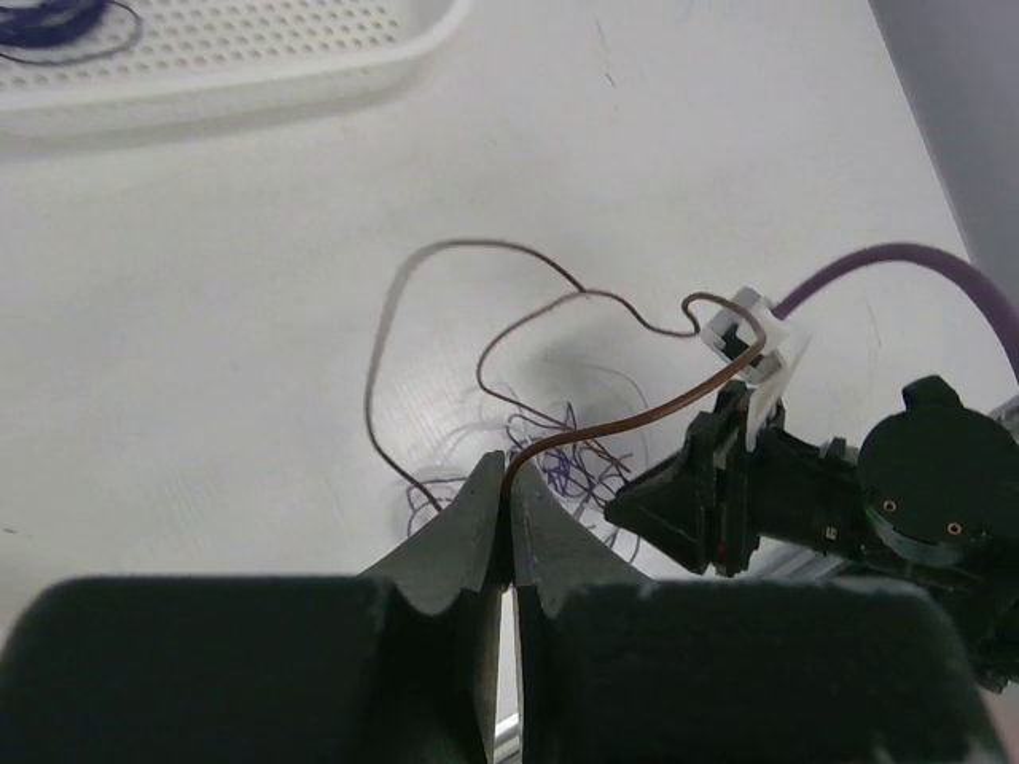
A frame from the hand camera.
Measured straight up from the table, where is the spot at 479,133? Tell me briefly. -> Its height is 0.0 centimeters.
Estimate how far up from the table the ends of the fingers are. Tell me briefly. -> The tips are 30.9 centimeters up.
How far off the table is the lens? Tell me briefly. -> It's 45.4 centimeters up.
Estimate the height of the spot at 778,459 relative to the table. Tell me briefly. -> Its height is 17.0 centimeters.
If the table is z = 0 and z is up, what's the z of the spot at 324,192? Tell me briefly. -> Its height is 0.0 centimeters.
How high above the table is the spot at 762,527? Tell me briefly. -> Its height is 15.7 centimeters.
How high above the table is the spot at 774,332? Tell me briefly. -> It's 19.4 centimeters up.
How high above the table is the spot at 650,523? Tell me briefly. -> It's 9.4 centimeters up.
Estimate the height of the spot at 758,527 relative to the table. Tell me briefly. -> Its height is 15.5 centimeters.
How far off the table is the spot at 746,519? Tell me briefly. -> Its height is 15.7 centimeters.
